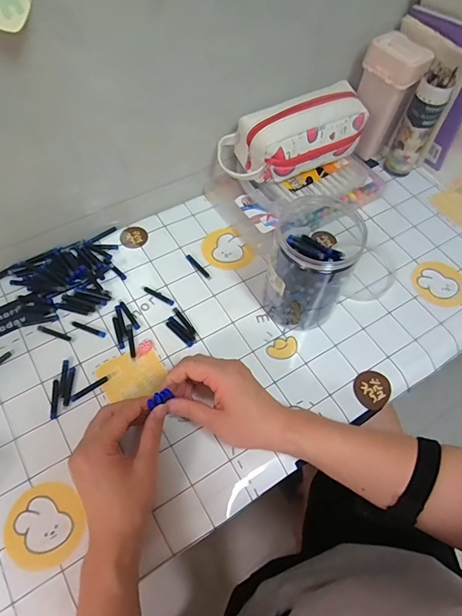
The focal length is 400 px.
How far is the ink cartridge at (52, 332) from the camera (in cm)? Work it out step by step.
Opposite edges: (37, 327), (71, 339)
True size ≈ 4.6 cm
Size in pixels = sqrt((71 - 37)^2 + (339 - 327)^2) = 36 px
Distance = focal length * true size / size in pixels = 400 * 4.6 / 36 = 51.1 cm
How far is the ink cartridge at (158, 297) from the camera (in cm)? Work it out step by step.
Opposite edges: (143, 287), (174, 304)
True size ≈ 4.8 cm
Size in pixels = sqrt((174 - 143)^2 + (304 - 287)^2) = 35 px
Distance = focal length * true size / size in pixels = 400 * 4.8 / 35 = 54.9 cm
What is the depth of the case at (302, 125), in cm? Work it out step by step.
Opposite edges: (218, 164), (367, 110)
True size ≈ 23.0 cm
Size in pixels = sqrt((367 - 218)^2 + (164 - 110)^2) = 158 px
Distance = focal length * true size / size in pixels = 400 * 23.0 / 158 = 58.2 cm
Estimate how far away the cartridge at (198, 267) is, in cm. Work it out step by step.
Opposite edges: (186, 255), (210, 278)
True size ≈ 4.8 cm
Size in pixels = sqrt((210 - 186)^2 + (278 - 255)^2) = 33 px
Distance = focal length * true size / size in pixels = 400 * 4.8 / 33 = 58.2 cm
